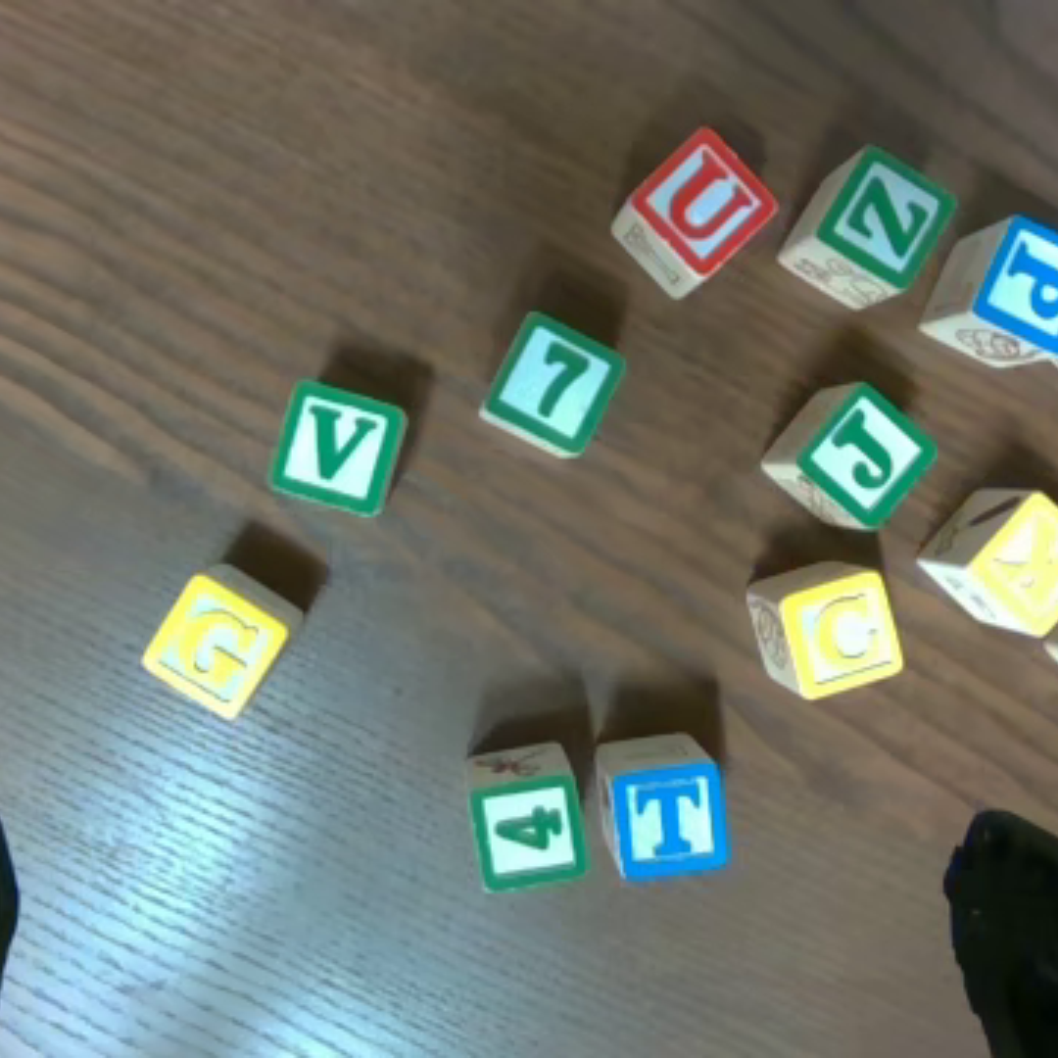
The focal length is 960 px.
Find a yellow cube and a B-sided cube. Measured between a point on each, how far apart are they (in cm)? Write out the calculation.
Yellow cube: pixel (227, 627), depth: about 25.7 cm
B-sided cube: pixel (692, 216), depth: about 25.6 cm
Gap across the image: about 16.7 cm
Depth gap = 25.7 - 25.6 = 0.1 cm
Straight-line distance = sqrt(gap across the image^2 + depth gap^2) = sqrt(16.7^2 + 0.1^2) = 16.7 cm
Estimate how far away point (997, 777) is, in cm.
29.8
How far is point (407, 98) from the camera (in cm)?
28.1
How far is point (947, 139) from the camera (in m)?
0.29
